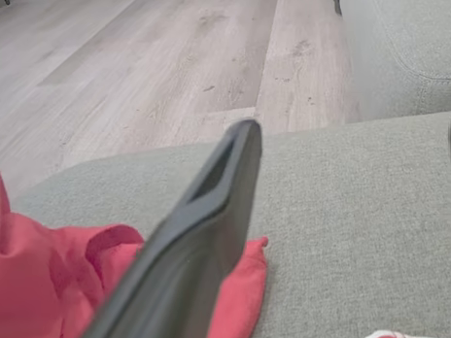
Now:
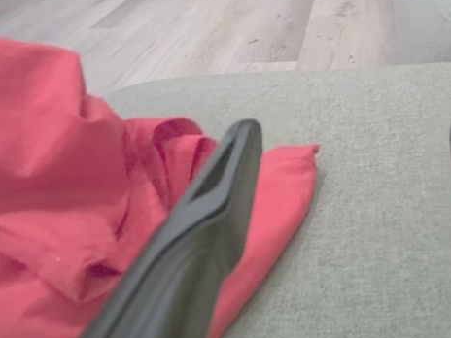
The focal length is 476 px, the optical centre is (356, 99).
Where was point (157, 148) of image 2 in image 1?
[92, 262]
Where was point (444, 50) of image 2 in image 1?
[398, 98]
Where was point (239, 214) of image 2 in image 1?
on the gripper
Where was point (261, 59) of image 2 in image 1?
[218, 108]
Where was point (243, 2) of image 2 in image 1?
[197, 48]
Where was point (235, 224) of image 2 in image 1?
on the gripper
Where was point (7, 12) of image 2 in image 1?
out of view
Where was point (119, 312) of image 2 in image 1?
on the gripper
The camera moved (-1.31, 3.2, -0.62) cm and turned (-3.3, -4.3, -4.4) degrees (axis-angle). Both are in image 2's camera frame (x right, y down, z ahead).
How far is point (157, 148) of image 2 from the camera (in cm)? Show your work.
Same point in image 1: (92, 262)
Lens distortion: small
Corrected for the turn = (92, 262) rotated by (3.3, 4.3, 4.4) degrees = (131, 208)
Shift in y = 208 - 148 = 60 px
Pixels from centre = 208 - 99 = 109 px
Depth = (focal length * move down - pixels from centre * move ahead) / shift = (476 * 3.2 - 109 * (-0.62)) / 60 = (1523.2 - (-67.58)) / 60 = 1590.78 / 60 = 26.5 cm
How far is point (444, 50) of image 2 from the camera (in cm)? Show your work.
Same point in image 1: (398, 98)
Lens distortion: small
Corrected for the turn = (398, 98) rotated by (3.3, 4.3, 4.4) degrees = (435, 75)
Shift in y = 75 - 50 = 25 px
Pixels from centre = 75 - 99 = -24 px
Depth = (focal length * move down - pixels from centre * move ahead) / shift = (476 * 3.2 - (-24) * (-0.62)) / 25 = (1523.2 - 14.88) / 25 = 1508.32 / 25 = 60.3 cm
